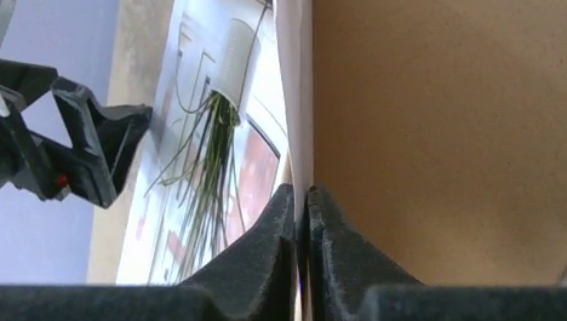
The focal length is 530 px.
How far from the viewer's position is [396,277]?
0.082 m

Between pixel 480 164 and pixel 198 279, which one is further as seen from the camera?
pixel 480 164

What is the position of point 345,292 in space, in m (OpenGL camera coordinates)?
(0.009, -0.018, -0.074)

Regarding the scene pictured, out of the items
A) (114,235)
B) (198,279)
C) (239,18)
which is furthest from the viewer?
(114,235)

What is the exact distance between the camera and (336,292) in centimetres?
7.4

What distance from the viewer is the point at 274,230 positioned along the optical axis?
10.5cm

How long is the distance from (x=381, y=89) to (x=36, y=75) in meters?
0.294

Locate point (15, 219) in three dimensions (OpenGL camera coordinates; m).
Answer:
(-0.274, -0.060, -0.551)

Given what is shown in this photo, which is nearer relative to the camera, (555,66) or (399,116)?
(555,66)

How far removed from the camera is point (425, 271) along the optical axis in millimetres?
191

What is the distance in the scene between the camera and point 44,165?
1.056ft

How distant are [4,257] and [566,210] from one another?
0.563 metres

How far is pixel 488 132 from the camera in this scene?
16.9cm

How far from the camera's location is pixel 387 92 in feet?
0.676

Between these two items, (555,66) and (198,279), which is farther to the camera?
(555,66)

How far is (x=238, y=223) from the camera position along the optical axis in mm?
299

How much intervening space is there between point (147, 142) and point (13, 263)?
0.267 meters

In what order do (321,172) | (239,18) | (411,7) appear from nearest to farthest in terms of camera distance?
(411,7)
(321,172)
(239,18)

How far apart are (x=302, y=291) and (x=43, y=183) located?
0.250 metres

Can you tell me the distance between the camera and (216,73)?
0.319m

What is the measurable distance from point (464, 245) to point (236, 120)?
0.159 metres

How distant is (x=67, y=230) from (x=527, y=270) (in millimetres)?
529

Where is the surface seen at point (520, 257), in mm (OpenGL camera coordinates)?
(74, -30, -161)
